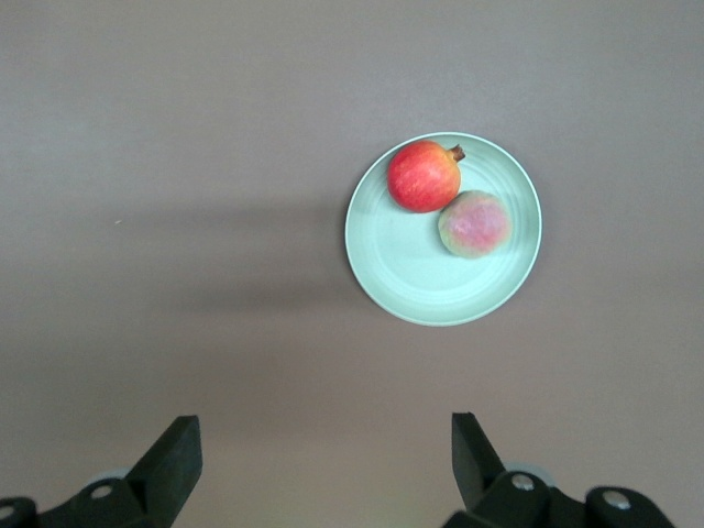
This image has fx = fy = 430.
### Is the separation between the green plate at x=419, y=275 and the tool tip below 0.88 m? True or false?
true

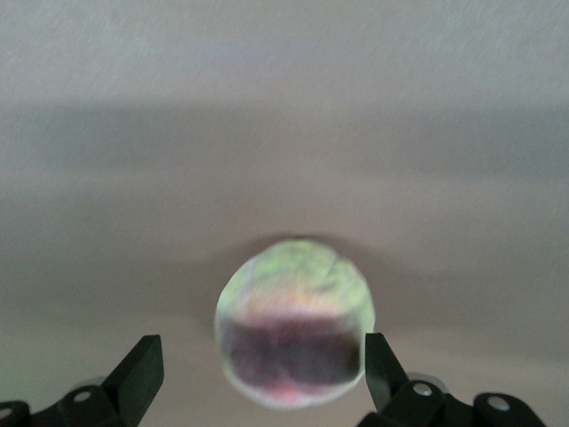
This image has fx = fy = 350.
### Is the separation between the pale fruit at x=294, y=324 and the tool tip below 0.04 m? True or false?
true

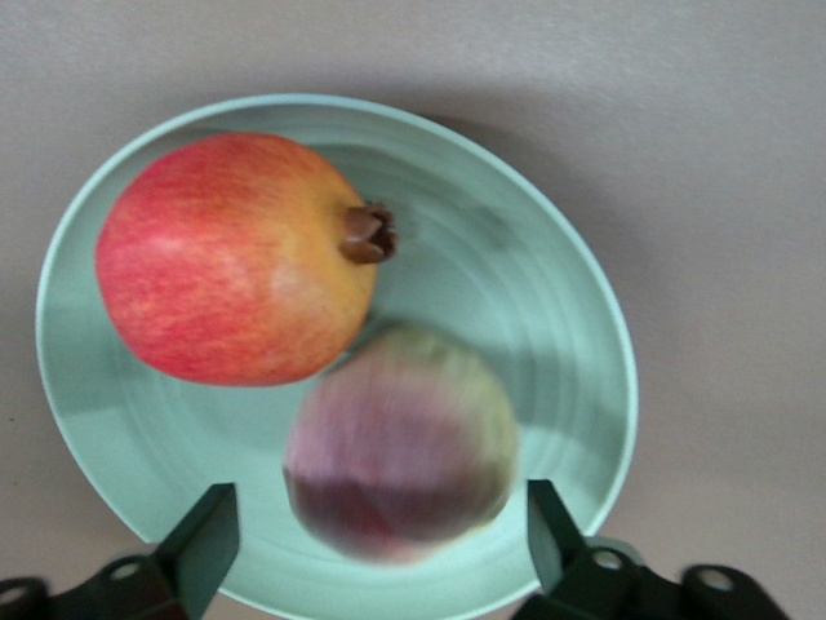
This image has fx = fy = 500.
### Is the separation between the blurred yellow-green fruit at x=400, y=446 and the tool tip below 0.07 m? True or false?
true

